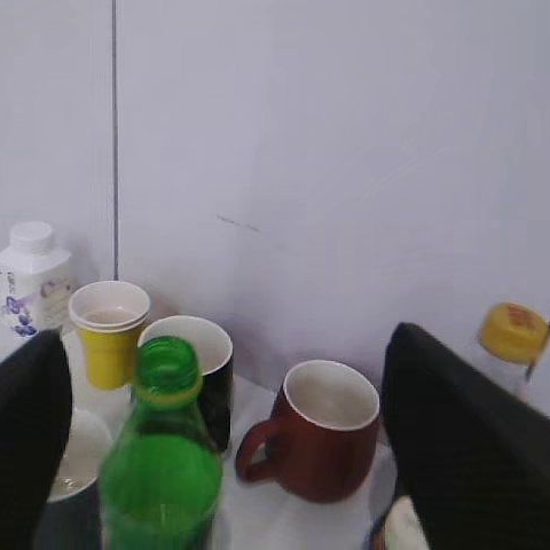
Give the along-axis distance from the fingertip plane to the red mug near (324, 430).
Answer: About 21.2 cm along the axis.
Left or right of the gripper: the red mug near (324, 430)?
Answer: Right, that's it.
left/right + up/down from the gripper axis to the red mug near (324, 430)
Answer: Go 7.0 cm right and 20.7 cm down.
